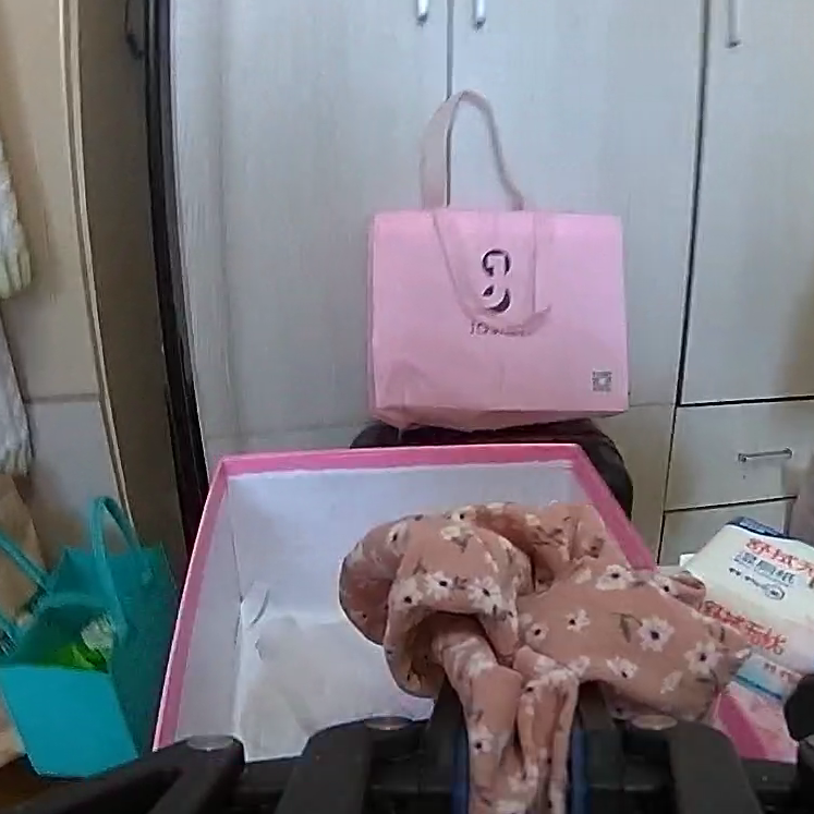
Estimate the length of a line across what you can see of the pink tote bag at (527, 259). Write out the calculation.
Physical size: about 31.2 cm
Opposite edges: (370, 263), (622, 257)
Apparent size = sqrt((622 - 370)^2 + (263 - 257)^2) = 252 px
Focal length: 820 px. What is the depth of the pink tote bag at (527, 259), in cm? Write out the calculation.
Depth = focal length * physical size / apparent size = 820 * 31.2 / 252 = 101.5 cm
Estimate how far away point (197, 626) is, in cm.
32.7
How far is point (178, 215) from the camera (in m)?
0.944
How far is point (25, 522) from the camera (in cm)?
103.7
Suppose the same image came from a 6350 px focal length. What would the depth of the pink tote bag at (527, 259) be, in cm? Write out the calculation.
Depth = focal length * physical size / apparent size = 6350 * 31.2 / 252 = 786.2 cm
